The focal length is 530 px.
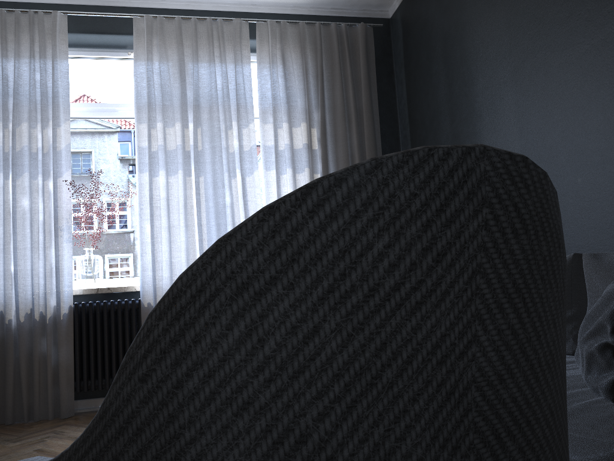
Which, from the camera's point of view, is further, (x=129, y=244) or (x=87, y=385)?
(x=129, y=244)

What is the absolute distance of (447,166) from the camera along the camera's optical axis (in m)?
0.37

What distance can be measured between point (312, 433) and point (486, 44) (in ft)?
10.3

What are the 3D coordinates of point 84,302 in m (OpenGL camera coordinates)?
(-1.50, -0.43, -3.60)

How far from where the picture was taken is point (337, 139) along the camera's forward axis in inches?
160

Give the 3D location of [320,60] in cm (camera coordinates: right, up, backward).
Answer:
(10, 136, -406)

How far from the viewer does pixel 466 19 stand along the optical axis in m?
3.25

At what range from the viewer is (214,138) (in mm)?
3828

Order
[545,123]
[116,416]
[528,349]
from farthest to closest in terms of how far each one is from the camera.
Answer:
1. [545,123]
2. [528,349]
3. [116,416]

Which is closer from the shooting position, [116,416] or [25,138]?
[116,416]

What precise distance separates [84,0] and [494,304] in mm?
4380

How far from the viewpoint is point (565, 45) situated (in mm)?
2418

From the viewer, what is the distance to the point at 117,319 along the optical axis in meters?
3.74

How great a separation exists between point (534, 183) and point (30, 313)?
372cm

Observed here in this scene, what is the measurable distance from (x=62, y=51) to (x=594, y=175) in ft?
11.3

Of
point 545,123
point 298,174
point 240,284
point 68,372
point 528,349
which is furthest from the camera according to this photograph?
point 298,174

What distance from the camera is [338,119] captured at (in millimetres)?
4056

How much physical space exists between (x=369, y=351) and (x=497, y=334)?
11 cm

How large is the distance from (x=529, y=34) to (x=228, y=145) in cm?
208

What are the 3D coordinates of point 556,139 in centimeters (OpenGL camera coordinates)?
(118, 47, -250)

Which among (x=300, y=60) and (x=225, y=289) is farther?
(x=300, y=60)

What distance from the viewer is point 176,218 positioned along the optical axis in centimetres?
372

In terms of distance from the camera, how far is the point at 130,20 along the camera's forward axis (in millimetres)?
4020
